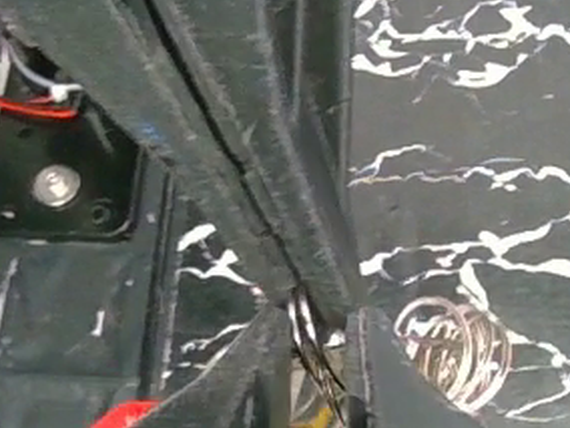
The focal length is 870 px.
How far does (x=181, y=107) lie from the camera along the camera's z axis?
0.136 meters

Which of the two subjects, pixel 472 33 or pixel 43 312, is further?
pixel 472 33

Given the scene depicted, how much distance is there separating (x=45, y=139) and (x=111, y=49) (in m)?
0.289

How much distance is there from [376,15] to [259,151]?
0.313 meters

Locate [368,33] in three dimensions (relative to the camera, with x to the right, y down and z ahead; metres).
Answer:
(0.042, -0.089, 0.430)

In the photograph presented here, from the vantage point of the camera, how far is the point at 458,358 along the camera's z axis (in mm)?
359

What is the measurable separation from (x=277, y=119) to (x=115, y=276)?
26.2cm

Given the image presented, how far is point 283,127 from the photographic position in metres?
0.138

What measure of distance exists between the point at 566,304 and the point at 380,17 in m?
0.170

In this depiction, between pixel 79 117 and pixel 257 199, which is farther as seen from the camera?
pixel 79 117

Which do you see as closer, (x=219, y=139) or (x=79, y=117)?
(x=219, y=139)

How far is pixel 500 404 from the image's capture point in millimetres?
350

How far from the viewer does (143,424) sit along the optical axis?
9.4 cm

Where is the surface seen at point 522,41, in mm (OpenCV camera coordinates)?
(118, -85, 423)

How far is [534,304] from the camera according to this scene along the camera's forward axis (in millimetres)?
366

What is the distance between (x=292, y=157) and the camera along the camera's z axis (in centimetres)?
14.0

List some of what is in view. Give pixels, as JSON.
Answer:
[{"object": "keyring", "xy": [310, 364]}]

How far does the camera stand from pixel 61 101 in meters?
0.413
